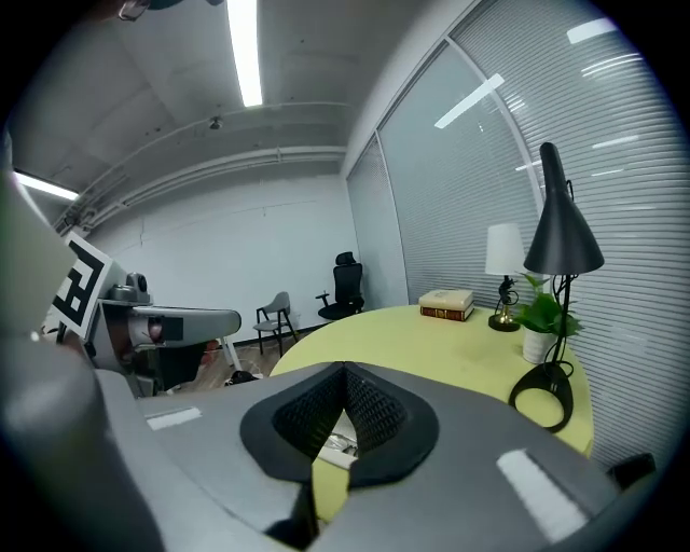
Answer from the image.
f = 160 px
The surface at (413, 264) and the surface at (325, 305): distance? 1461 millimeters
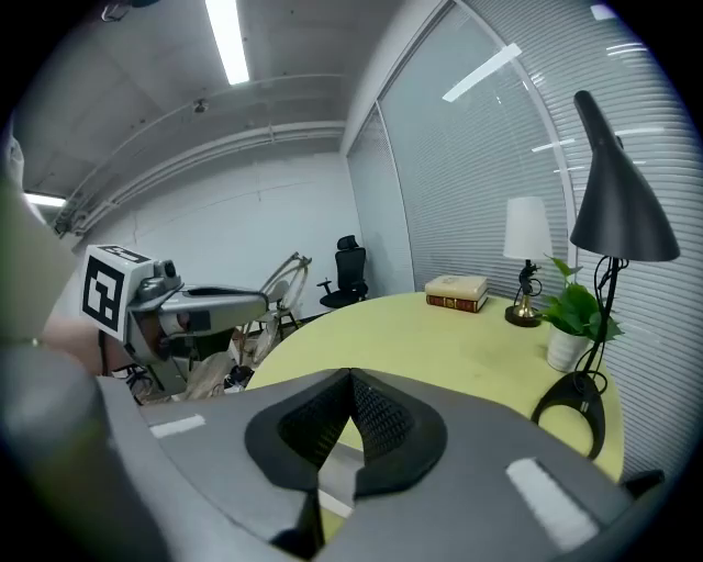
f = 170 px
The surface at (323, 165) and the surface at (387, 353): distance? 2732 millimeters
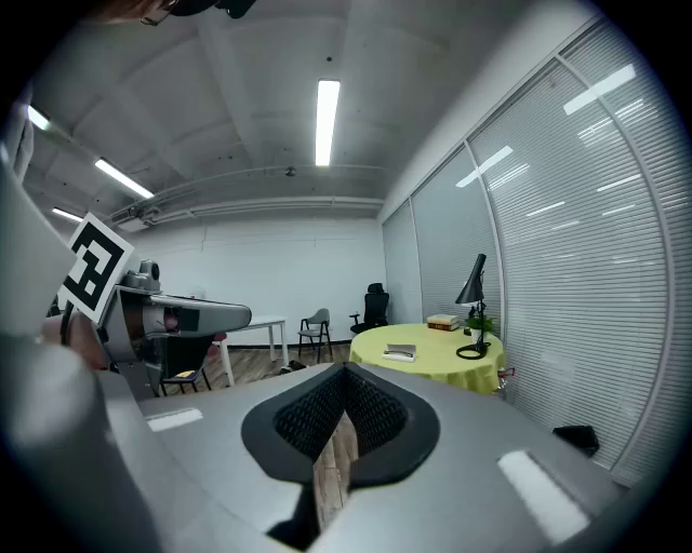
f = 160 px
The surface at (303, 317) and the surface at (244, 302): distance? 1201 millimeters
